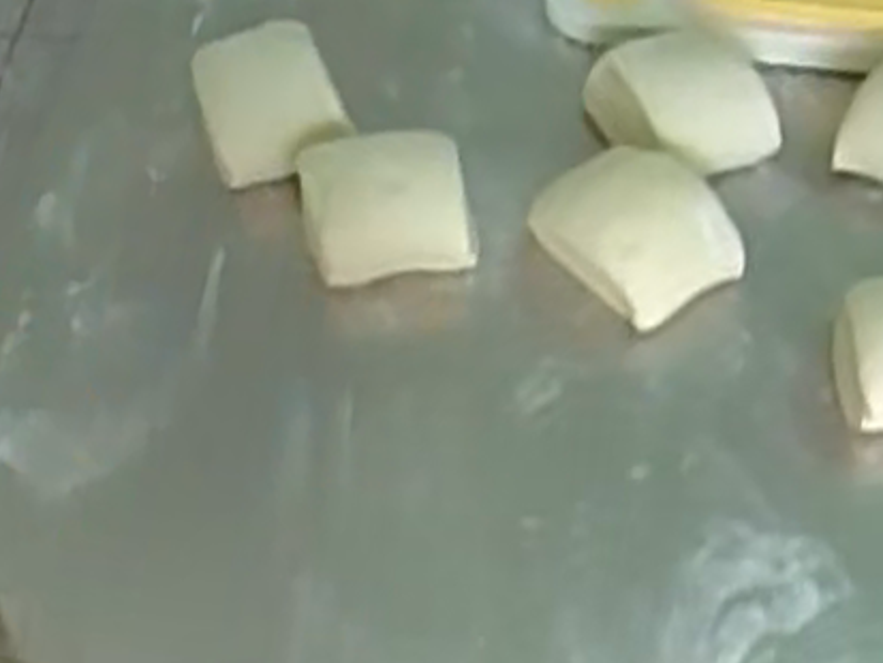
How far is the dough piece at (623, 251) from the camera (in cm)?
63.4
